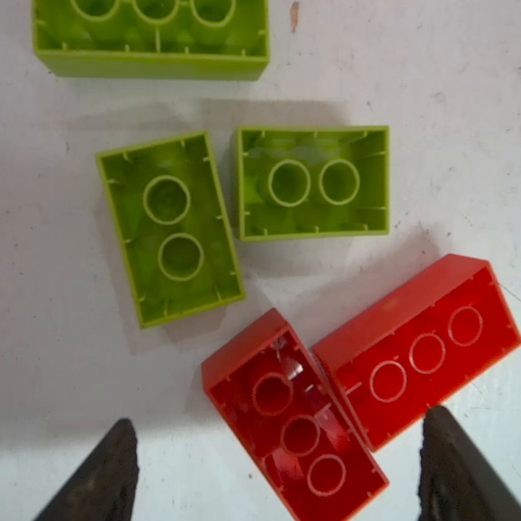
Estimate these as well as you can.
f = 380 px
Is the red lego at pixel (x=264, y=381) narrow enough for the robot's fingers, which open to 5 cm? (yes/no)
yes
Along the horizontal axis of the image, is the green brick at pixel (x=148, y=3) left or right of the red lego at pixel (x=264, y=381)?
left
Given the green brick at pixel (x=148, y=3), is the red lego at pixel (x=264, y=381) down or up from it in the picture?
down
